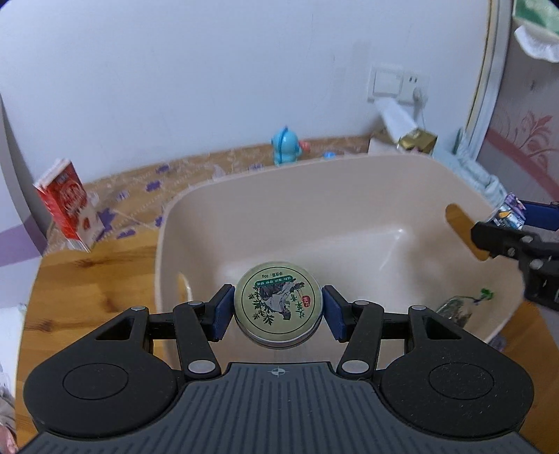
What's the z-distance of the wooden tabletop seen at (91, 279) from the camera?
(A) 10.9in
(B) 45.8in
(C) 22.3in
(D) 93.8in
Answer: (A)
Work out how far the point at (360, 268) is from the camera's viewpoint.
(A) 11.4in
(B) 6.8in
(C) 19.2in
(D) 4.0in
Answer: (A)
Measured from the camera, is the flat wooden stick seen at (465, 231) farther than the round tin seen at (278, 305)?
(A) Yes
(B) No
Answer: (A)
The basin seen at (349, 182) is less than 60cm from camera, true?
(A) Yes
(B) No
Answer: (A)
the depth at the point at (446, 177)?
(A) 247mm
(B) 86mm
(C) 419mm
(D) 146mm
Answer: (A)
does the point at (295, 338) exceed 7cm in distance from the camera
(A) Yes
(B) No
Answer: (A)
